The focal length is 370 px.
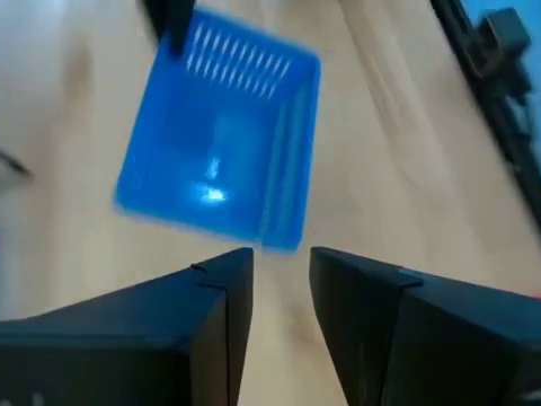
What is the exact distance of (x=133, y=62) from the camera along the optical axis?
464 millimetres

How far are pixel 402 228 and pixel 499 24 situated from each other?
0.223 m

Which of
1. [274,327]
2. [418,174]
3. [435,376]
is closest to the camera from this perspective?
[435,376]

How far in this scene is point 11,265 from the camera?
379mm

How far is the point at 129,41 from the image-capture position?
0.479 meters

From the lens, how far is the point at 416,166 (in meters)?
0.382

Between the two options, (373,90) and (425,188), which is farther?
(373,90)

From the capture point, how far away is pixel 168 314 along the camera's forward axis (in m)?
0.045

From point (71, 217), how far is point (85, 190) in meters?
0.034

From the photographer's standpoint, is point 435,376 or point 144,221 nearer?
point 435,376

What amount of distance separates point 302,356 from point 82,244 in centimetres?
25.6

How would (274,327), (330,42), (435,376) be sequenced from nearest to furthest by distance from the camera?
(435,376)
(274,327)
(330,42)

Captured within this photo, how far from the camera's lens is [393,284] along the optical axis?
6.5cm

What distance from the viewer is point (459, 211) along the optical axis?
0.363 m

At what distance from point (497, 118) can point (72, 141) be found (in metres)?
0.473

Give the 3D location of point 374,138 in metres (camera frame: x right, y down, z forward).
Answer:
(0.110, -0.069, 0.397)

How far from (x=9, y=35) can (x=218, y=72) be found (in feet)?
1.425

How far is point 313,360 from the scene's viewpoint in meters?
0.325

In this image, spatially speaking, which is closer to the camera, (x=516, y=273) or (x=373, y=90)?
(x=516, y=273)

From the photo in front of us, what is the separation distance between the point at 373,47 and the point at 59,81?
404mm

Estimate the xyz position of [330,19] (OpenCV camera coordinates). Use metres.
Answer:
(0.074, -0.227, 0.459)

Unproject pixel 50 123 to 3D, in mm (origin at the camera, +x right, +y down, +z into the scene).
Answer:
(-279, -101, 443)

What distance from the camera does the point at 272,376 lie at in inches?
12.69
